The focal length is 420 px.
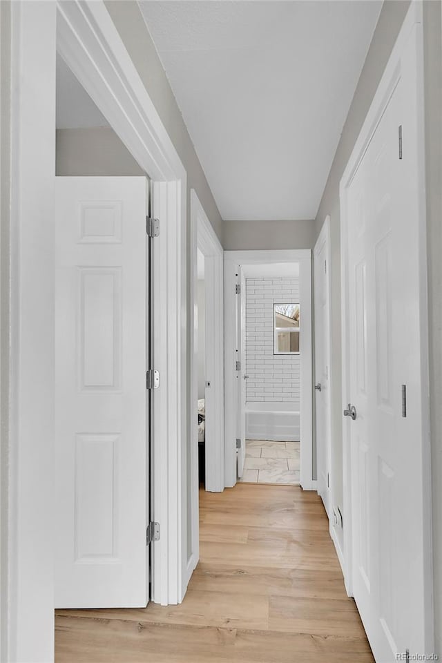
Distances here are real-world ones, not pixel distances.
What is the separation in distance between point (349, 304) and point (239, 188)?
1494mm

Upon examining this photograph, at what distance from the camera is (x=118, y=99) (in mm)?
1355

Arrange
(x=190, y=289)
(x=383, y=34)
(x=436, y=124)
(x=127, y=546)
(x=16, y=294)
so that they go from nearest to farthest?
(x=16, y=294) < (x=436, y=124) < (x=383, y=34) < (x=127, y=546) < (x=190, y=289)

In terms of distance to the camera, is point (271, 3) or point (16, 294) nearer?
point (16, 294)

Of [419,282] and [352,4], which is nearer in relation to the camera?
[419,282]

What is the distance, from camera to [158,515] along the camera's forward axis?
205 centimetres

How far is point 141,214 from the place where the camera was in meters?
2.00

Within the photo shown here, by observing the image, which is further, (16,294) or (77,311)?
(77,311)

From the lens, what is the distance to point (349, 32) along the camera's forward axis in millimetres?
1557

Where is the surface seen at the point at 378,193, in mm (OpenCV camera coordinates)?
(591, -518, 1591)

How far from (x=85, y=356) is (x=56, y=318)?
0.74 ft

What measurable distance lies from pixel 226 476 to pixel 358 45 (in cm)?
328

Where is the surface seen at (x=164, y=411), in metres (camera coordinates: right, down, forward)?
(-0.27, 0.38, 2.04)

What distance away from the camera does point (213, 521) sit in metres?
3.08

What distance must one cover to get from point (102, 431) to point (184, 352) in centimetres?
55

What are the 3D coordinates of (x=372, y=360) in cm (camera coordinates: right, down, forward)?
(60, 12, 168)

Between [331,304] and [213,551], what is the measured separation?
5.63ft

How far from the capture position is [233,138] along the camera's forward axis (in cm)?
242

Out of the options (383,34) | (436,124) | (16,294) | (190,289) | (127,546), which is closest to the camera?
(16,294)

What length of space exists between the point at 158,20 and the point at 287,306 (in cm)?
519

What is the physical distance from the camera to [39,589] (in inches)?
30.5

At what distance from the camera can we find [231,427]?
3.87 meters

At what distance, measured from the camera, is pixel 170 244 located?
205 cm
